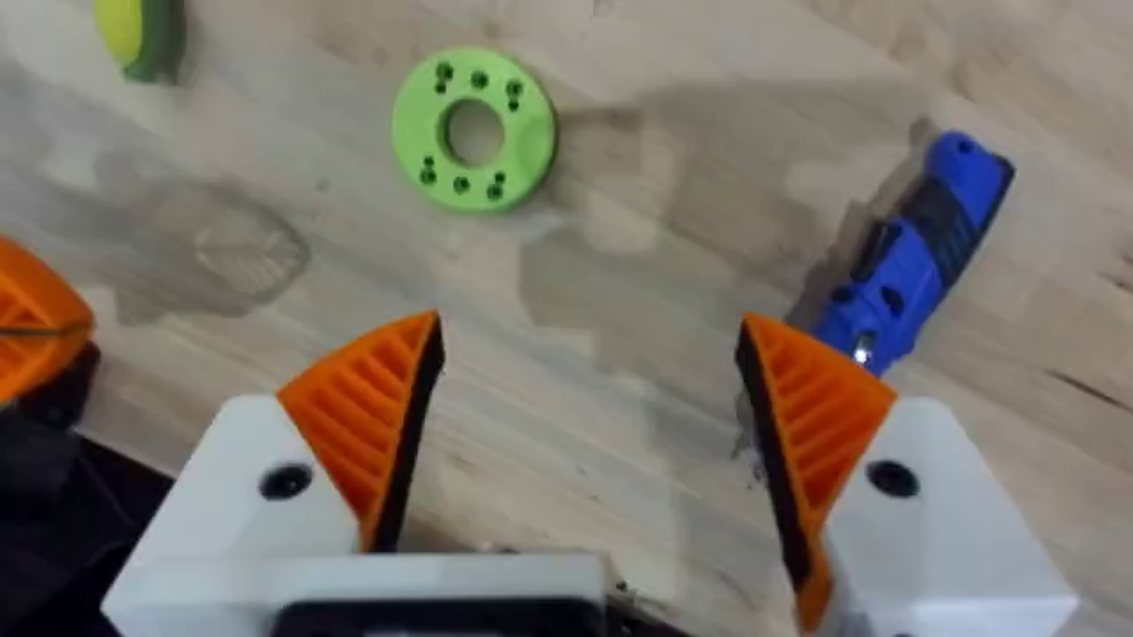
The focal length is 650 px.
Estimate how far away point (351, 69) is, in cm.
36.4
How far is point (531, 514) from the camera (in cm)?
43.4
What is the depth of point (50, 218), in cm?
40.2
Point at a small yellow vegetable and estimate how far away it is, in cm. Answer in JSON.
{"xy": [140, 32], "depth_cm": 33.1}
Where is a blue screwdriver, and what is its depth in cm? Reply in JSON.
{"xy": [912, 266], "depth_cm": 33.3}
